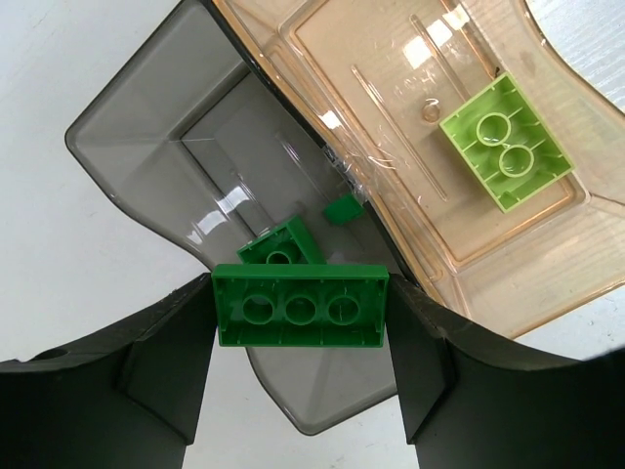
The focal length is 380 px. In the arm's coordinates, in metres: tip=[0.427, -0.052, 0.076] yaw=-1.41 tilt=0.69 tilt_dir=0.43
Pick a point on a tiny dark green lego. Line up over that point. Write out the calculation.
Tiny dark green lego: pixel (289, 243)
Spot straight below the gripper: (300, 281)
Offset right in the picture ~ -0.015 m
Offset up in the picture ~ 0.005 m
Picture right, in the arm's axes = (cos(yaw), sin(yaw)) = (cos(-1.41), sin(-1.41)) = (0.160, -0.987)
Picture up, in the arm's axes = (-sin(yaw), cos(yaw)) = (0.987, 0.160)
Move = offset right * picture right + offset up * picture up = -0.015 * (0.160, -0.987) + 0.005 * (0.987, 0.160) = (0.003, 0.016) m
Goal = tip + move = (0.427, -0.052) + (0.003, 0.016) = (0.430, -0.036) m
Length of the move = sqrt(0.003**2 + 0.016**2) = 0.016 m
Already lined up (within 0.02 m)? 0.016 < 0.02, so yes
